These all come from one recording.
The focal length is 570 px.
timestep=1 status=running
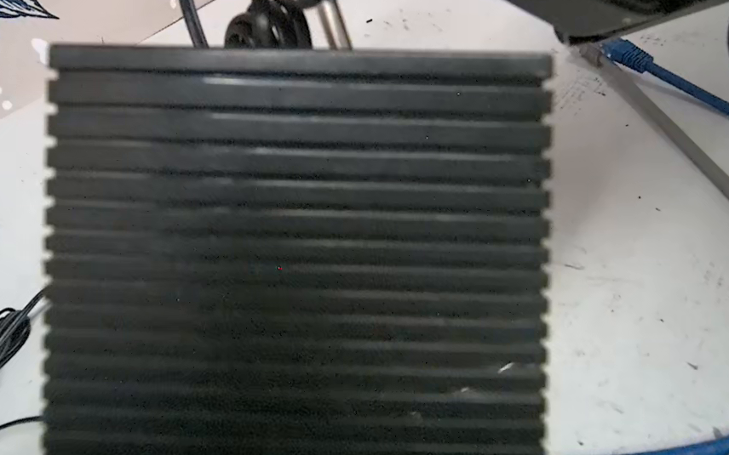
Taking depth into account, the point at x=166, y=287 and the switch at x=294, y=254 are 1.7 cm apart.
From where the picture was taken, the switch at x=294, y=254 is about 7.3 cm away.
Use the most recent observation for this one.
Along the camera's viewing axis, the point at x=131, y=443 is 7.4 cm out.
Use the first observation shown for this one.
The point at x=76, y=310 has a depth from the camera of 7.1 cm.
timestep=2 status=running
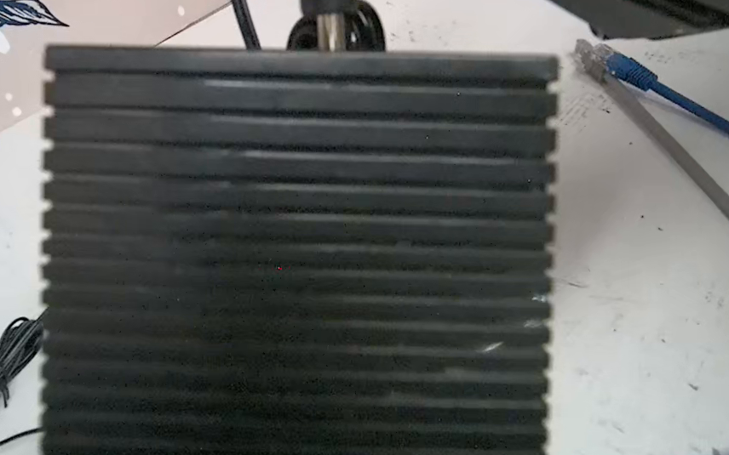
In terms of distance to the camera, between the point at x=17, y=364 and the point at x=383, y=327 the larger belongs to the point at x=17, y=364.
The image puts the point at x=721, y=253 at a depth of 30.2 cm.
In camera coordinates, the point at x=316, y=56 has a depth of 7.0 cm.
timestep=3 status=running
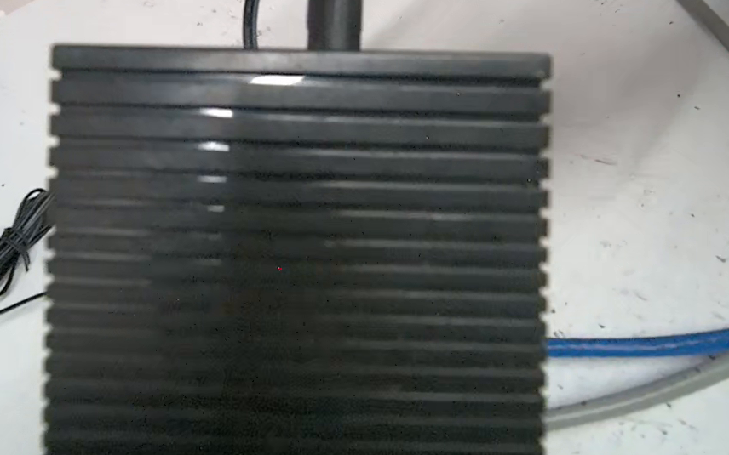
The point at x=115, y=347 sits 7.3 cm from the camera.
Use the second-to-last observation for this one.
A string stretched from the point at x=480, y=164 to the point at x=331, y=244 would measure 2.1 cm.
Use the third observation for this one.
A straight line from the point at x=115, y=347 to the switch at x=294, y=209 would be 2.8 cm long.
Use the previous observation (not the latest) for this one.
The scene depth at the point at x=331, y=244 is 7.3 cm.
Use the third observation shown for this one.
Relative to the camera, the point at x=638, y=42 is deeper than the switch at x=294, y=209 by 25.9 cm.
